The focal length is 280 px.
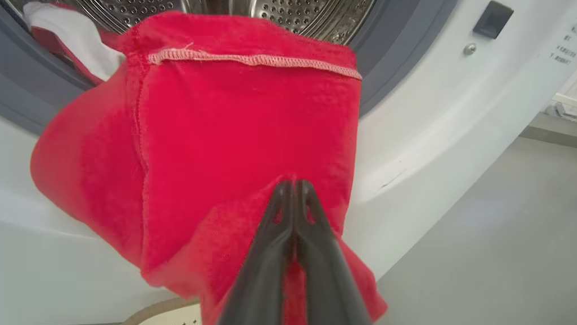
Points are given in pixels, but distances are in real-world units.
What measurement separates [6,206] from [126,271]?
11.8 centimetres

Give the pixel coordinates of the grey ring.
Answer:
(402, 29)

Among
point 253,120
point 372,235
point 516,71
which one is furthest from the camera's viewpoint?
point 372,235

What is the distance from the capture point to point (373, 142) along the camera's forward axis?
9.19 inches

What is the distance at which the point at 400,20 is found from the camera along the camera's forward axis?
0.583ft

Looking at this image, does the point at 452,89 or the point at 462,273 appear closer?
the point at 452,89

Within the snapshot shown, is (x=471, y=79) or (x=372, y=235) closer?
(x=471, y=79)

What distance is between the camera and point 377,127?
22.4cm

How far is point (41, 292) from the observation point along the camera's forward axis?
275mm

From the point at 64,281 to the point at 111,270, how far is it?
0.156 feet

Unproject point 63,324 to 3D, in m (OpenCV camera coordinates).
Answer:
(-0.272, 0.197, 0.337)

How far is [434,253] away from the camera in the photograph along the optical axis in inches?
24.02

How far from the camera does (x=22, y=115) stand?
16.4 centimetres

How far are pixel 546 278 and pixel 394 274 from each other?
1.416 ft

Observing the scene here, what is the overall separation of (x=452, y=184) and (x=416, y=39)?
6.41 inches

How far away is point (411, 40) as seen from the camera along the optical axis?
175 mm

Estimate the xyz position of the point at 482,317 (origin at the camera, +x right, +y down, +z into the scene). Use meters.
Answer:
(0.367, 0.294, 0.523)

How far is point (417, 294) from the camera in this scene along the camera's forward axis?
0.527 metres
